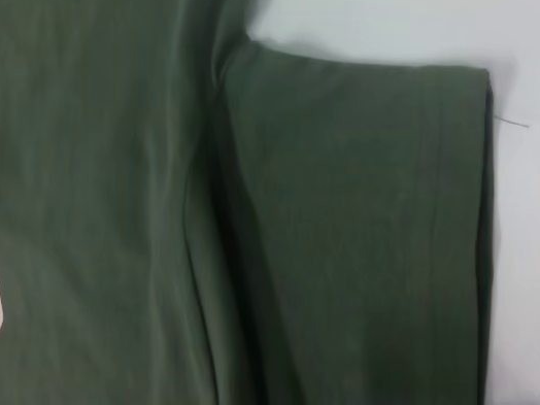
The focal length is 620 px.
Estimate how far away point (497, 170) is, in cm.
18.8
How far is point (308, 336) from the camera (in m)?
0.21
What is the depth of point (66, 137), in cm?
29.1
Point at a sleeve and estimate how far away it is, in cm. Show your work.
Location: (355, 172)
Opposite edges: (233, 222), (490, 225)
Size in the image = √((490 - 233)² + (225 - 222)²) = 257 px
Actual size ≈ 8.7 cm
Distance from the camera = focal length · actual size / size in the image = 620 · 8.7 / 257 = 21.0 cm
